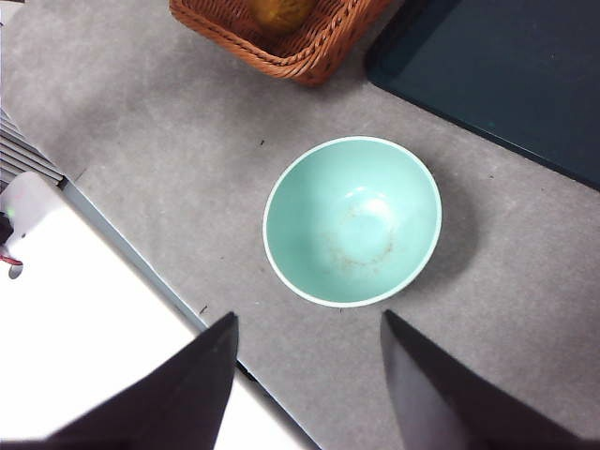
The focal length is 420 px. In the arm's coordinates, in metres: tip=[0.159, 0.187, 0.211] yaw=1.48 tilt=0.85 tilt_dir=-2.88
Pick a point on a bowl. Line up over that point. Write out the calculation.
Bowl: pixel (352, 219)
Where the gripper would land: (410, 374)
Error right in the picture ≈ -0.032 m
Error up in the picture ≈ 0.114 m
Picture right, in the arm's axes = (cos(yaw), sin(yaw)) = (cos(1.48), sin(1.48)) = (0.091, 0.996)
Picture up, in the arm's axes = (-sin(yaw), cos(yaw)) = (-0.996, 0.091)
Move = error right * picture right + error up * picture up = -0.032 * (0.091, 0.996) + 0.114 * (-0.996, 0.091) = (-0.116, -0.021) m
Goal = tip + move = (0.159, 0.187) + (-0.116, -0.021) = (0.043, 0.166) m
Length of the move = sqrt((-0.116)^2 + (-0.021)^2) = 0.118 m
Lined up already (within 0.02 m)? 0.118 >= 0.02, so no
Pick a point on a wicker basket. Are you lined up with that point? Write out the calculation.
Wicker basket: pixel (305, 56)
Where the gripper would land: (410, 374)
Error right in the picture ≈ -0.048 m
Error up in the picture ≈ 0.226 m
Picture right, in the arm's axes = (cos(yaw), sin(yaw)) = (cos(1.48), sin(1.48)) = (0.091, 0.996)
Picture up, in the arm's axes = (-sin(yaw), cos(yaw)) = (-0.996, 0.091)
Move = error right * picture right + error up * picture up = -0.048 * (0.091, 0.996) + 0.226 * (-0.996, 0.091) = (-0.229, -0.027) m
Goal = tip + move = (0.159, 0.187) + (-0.229, -0.027) = (-0.070, 0.160) m
Length of the move = sqrt((-0.229)^2 + (-0.027)^2) = 0.231 m
Lined up (within 0.02 m)? 0.231 >= 0.02, so no
